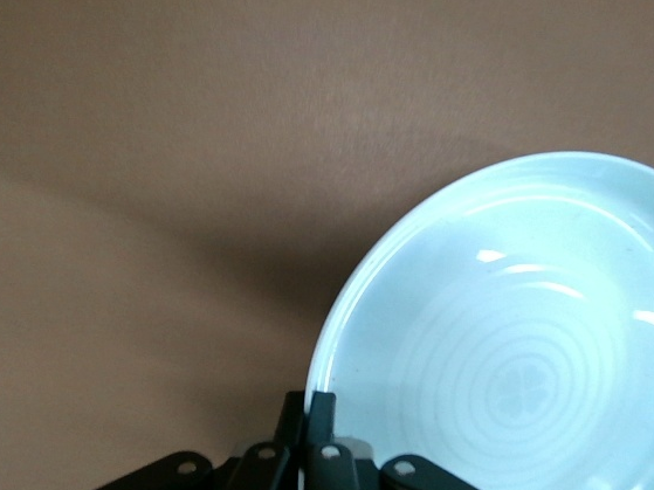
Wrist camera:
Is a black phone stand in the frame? Nope
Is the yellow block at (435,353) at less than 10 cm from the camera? No yellow block visible
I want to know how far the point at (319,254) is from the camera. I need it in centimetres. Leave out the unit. 19.1
